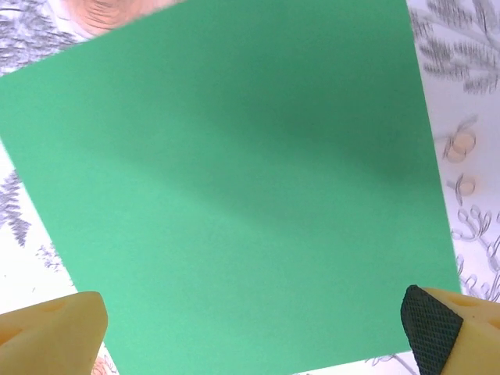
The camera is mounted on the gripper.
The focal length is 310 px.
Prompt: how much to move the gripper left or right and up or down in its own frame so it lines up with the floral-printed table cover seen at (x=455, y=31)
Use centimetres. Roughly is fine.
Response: right 8 centimetres, up 8 centimetres

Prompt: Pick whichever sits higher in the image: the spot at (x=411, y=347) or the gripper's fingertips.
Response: the gripper's fingertips

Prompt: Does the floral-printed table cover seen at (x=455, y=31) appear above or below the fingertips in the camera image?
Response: above

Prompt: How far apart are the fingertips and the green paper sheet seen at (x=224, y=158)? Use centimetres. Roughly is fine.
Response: roughly 7 centimetres

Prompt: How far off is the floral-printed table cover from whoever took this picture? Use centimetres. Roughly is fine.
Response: roughly 12 centimetres

